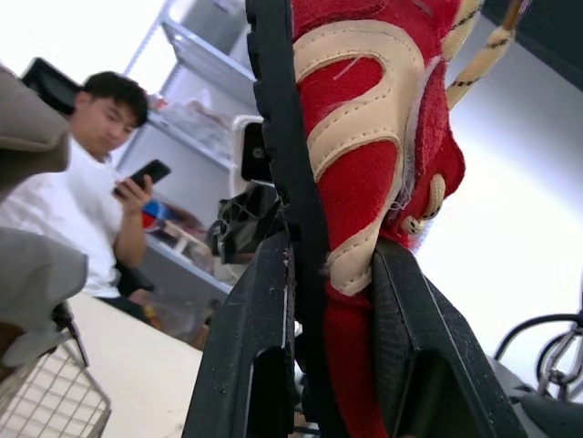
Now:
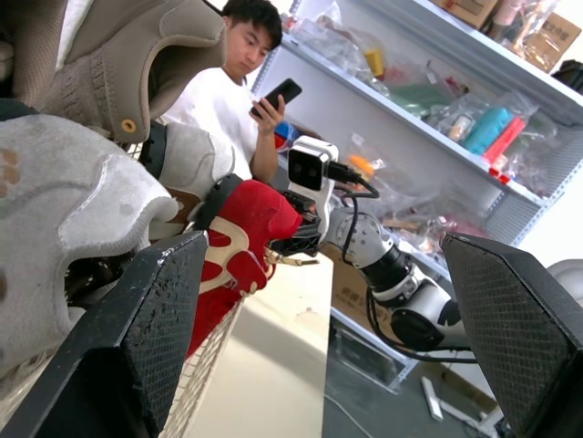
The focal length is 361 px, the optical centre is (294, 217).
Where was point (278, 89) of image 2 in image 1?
[143, 170]
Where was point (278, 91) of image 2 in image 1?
[143, 172]
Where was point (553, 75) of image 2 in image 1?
hidden
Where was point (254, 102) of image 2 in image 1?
[117, 182]
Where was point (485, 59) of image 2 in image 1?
hidden
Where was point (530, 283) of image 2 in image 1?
on the gripper
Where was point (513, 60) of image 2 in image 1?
hidden
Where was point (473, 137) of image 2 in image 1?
hidden
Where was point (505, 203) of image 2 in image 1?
hidden
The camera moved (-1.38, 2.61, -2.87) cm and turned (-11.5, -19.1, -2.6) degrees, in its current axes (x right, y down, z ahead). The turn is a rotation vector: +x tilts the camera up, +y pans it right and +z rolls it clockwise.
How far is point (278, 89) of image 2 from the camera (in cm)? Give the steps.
Match in image 1: (143, 170)
Lens distortion: small
Corrected for the turn = (143, 170) rotated by (11.5, 19.1, 2.6) degrees = (272, 95)
Shift in x = 272 - 278 = -6 px, too small to triangulate
Estimated depth: about 108.0 cm
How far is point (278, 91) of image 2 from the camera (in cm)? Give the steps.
Match in image 1: (143, 172)
Lens distortion: small
Corrected for the turn = (143, 172) rotated by (11.5, 19.1, 2.6) degrees = (272, 97)
Shift in x = 272 - 278 = -6 px, too small to triangulate
Estimated depth: about 108.1 cm
